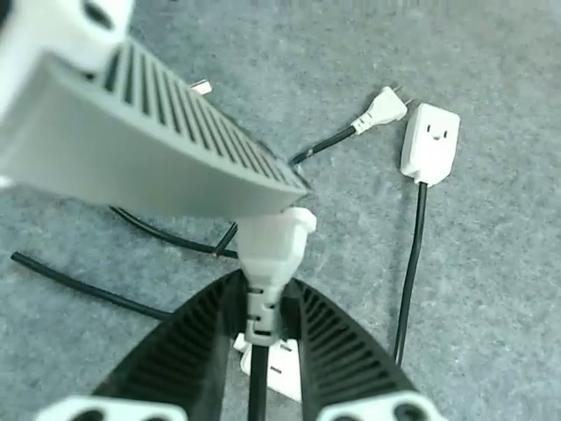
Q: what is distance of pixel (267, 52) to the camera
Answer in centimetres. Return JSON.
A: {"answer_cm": 28.2}
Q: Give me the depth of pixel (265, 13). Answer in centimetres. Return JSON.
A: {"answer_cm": 29.2}
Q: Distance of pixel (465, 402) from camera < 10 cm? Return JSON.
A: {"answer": false}
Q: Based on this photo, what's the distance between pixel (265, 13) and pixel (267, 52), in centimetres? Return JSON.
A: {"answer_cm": 3.4}
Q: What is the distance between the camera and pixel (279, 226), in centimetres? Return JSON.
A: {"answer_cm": 11.5}
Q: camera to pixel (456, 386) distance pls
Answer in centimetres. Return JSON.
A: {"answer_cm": 23.0}
